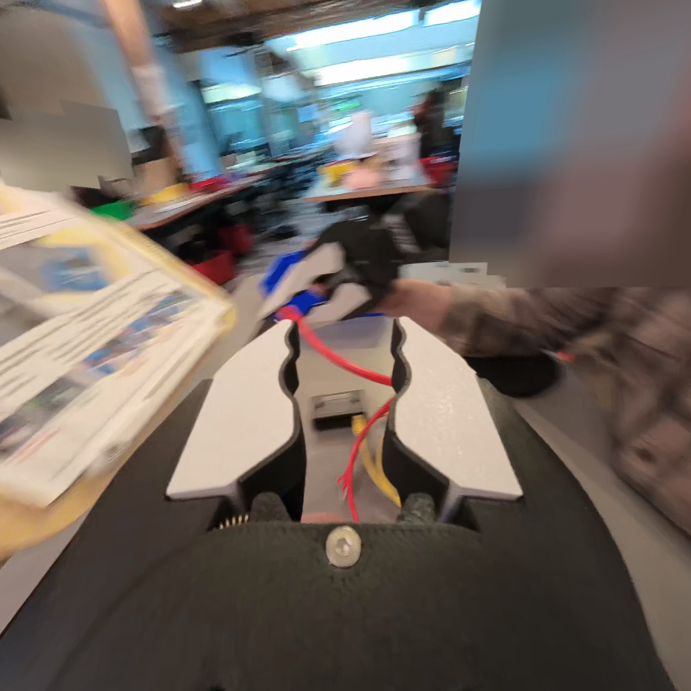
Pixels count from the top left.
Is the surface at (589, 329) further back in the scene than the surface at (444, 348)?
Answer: yes
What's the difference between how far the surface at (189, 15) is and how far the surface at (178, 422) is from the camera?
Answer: 486.5 cm
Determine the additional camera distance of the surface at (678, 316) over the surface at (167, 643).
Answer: 25.3 cm
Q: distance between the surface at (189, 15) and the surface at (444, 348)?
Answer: 789.5 cm
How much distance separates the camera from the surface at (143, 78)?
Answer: 333.9 cm
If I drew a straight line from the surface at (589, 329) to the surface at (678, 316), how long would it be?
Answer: 12.6 cm
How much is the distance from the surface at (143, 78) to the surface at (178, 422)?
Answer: 504.3 cm
